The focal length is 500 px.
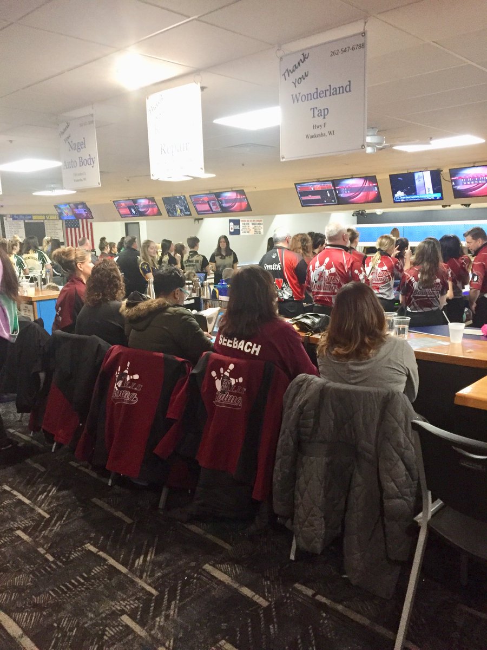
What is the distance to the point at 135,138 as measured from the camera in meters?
5.51

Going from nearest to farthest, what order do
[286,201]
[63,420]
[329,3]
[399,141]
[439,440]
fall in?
1. [439,440]
2. [329,3]
3. [63,420]
4. [399,141]
5. [286,201]

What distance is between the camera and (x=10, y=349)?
3.37 m

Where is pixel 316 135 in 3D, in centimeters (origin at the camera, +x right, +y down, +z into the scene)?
(41, -106, 283)

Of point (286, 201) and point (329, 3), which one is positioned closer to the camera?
point (329, 3)

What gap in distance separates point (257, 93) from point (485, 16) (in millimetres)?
1790

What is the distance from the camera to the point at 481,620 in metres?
1.88

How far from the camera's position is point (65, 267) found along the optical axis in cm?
416

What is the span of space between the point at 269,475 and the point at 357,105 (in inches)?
75.0

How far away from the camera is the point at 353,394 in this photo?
1887mm

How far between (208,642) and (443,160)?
7190 millimetres

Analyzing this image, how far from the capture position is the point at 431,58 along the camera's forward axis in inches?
125

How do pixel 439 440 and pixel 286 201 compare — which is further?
pixel 286 201

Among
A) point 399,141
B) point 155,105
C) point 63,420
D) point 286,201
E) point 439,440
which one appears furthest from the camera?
point 286,201

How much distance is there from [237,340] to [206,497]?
2.49ft

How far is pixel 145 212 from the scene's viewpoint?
12.1 m

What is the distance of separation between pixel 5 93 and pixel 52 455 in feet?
9.04

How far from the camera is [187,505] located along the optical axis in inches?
106

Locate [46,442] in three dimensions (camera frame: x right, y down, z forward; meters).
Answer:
(-1.41, 0.84, 3.61)

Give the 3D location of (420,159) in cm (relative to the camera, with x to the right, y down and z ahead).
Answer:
(254, -237, 725)

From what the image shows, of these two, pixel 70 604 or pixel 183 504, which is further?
pixel 183 504

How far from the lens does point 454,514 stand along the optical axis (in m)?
1.74

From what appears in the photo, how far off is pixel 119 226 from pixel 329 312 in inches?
519
